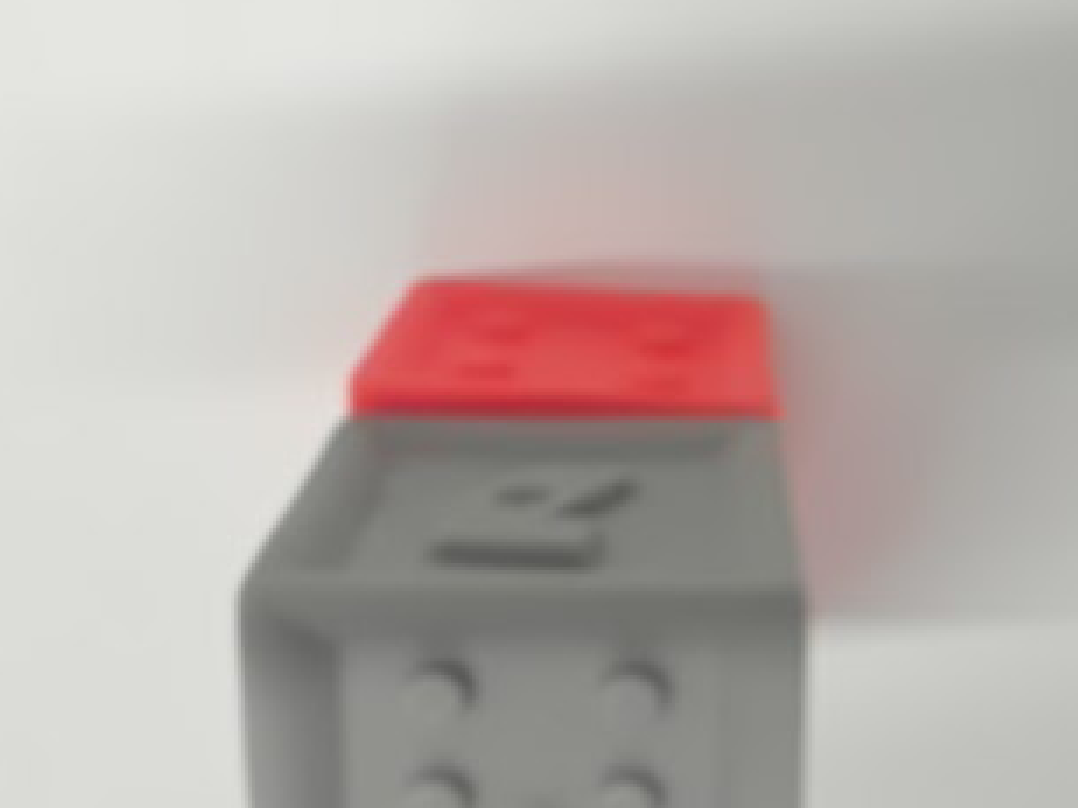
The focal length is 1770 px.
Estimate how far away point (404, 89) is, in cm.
26.1
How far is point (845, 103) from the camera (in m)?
0.262
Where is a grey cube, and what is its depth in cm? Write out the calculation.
Location: (523, 634)
Opposite edges: (248, 733), (798, 739)
Size in the image = sqrt((798 - 248)^2 + (739 - 733)^2) = 550 px
Real size: about 5.4 cm
Distance = focal length * real size / size in the image = 1770 * 5.4 / 550 = 17.4 cm
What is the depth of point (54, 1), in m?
0.258
